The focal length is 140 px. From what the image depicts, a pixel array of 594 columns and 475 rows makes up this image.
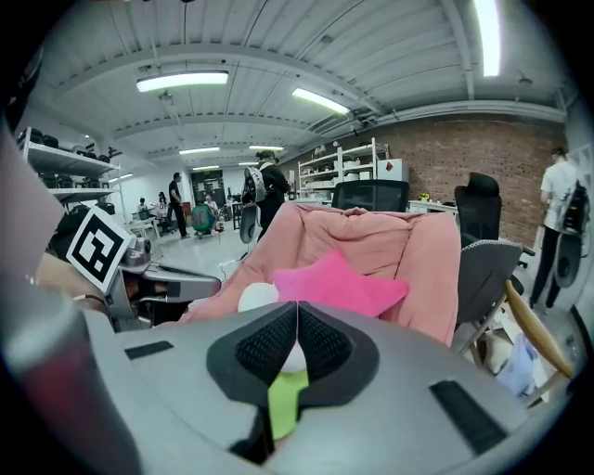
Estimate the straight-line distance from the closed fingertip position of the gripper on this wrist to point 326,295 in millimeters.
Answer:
194

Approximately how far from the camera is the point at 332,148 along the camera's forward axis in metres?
3.589

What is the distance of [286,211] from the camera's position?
58.0 centimetres

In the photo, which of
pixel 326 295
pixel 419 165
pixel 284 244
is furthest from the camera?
pixel 419 165

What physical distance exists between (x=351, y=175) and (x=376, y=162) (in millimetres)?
742

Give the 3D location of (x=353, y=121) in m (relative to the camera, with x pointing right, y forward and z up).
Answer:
(1.297, 2.639, 2.627)

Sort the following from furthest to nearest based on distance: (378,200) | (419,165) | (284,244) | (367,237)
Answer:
(419,165) > (378,200) > (284,244) > (367,237)

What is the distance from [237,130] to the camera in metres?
3.184

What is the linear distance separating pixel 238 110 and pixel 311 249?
3.589 meters

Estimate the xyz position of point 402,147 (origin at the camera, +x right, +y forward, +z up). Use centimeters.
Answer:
(225.1, 230.9, 184.7)

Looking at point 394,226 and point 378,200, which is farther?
point 378,200

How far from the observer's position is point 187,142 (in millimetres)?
3093

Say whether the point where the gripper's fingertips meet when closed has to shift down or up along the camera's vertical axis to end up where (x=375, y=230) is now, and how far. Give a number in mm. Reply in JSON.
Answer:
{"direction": "up", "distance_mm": 61}

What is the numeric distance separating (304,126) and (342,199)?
369.5 cm

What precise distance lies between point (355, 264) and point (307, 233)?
0.209 m

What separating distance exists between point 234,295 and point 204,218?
122.28 inches

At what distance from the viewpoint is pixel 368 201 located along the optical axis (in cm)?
77.3

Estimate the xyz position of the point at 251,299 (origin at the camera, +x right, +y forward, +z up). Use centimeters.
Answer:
(-14.5, 40.4, -20.8)

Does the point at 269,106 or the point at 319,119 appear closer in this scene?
the point at 269,106

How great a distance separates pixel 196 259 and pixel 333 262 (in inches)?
95.10

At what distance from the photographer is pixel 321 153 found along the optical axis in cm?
382.2

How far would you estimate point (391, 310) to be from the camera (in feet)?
0.889

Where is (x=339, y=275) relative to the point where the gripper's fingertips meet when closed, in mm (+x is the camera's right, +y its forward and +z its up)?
(103, 204, -44)

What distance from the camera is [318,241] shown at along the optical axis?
492 mm

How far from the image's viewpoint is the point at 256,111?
2515 mm

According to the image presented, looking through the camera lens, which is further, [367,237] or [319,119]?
[319,119]

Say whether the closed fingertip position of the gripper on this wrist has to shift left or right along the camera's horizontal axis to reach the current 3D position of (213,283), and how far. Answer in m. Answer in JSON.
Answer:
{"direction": "left", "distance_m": 0.089}
